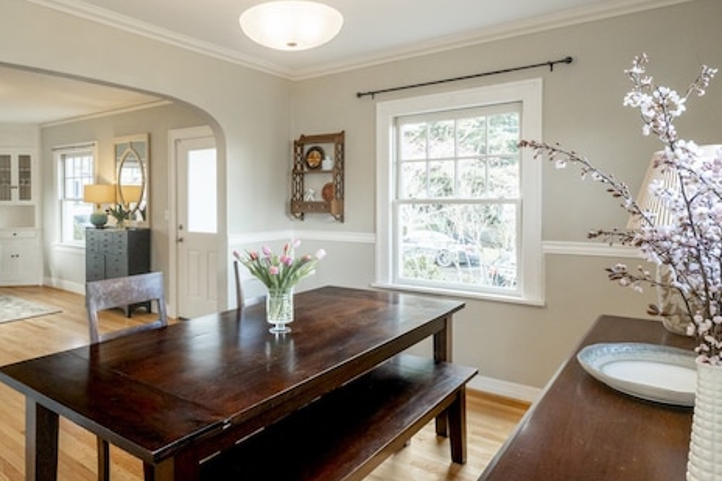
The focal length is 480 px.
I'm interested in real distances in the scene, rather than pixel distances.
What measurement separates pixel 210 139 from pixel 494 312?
320cm

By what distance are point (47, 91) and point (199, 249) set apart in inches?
92.3

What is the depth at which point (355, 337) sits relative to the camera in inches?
79.4

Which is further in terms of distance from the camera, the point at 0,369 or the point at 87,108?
the point at 87,108

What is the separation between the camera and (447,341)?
2.72m

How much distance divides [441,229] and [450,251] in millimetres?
179

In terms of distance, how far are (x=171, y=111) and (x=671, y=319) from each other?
486 centimetres

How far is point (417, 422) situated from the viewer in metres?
2.03

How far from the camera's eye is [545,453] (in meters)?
1.01

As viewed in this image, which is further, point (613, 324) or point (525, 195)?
point (525, 195)

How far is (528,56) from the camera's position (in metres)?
3.33

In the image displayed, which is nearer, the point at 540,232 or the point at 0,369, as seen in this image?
the point at 0,369

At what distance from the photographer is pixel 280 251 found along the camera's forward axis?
436 centimetres

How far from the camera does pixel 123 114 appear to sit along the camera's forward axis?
18.6 ft

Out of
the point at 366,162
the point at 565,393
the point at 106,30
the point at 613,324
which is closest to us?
the point at 565,393

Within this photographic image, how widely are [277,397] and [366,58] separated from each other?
3158mm

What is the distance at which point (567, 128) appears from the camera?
10.6 feet

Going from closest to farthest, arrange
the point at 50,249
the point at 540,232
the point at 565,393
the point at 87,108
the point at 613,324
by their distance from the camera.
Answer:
1. the point at 565,393
2. the point at 613,324
3. the point at 540,232
4. the point at 87,108
5. the point at 50,249

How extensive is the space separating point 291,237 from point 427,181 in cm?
139

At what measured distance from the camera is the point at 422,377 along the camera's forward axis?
2446 millimetres

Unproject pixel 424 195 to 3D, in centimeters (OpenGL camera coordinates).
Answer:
(48, 36, -386)

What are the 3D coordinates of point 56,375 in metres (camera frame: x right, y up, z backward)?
(-0.98, -0.43, -1.49)

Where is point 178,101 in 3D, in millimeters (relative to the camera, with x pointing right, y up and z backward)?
(-1348, 1019, -3378)
